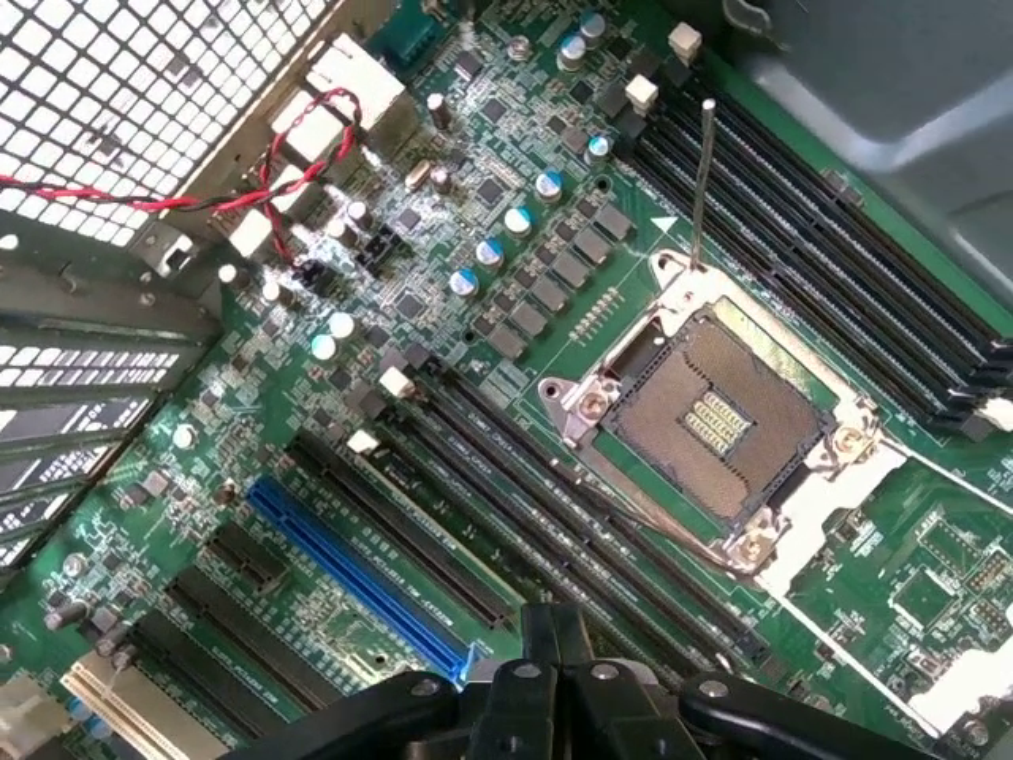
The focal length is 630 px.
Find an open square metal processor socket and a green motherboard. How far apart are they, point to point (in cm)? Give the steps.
Open square metal processor socket: at (713, 415), depth ≈ 20.7 cm
Green motherboard: at (159, 539), depth ≈ 21.2 cm
Gap across the image ≈ 19.3 cm
Depth gap = 21.2 - 20.7 = 0.5 cm
Total distance = sqrt(gap across the image^2 + depth gap^2) = sqrt(19.3^2 + 0.5^2) = 19.3 cm
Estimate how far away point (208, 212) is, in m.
0.190
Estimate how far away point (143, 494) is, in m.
0.210
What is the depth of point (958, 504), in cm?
20.6
